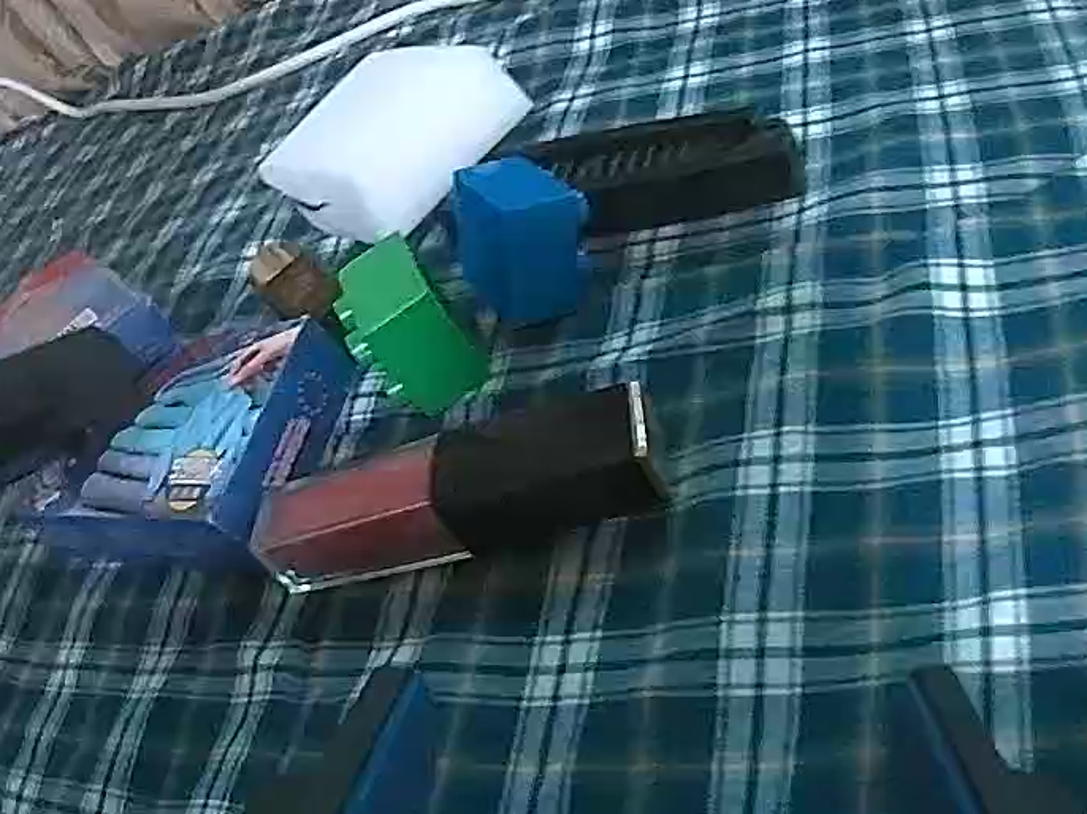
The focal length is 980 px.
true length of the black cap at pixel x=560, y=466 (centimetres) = 4
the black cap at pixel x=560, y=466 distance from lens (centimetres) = 18
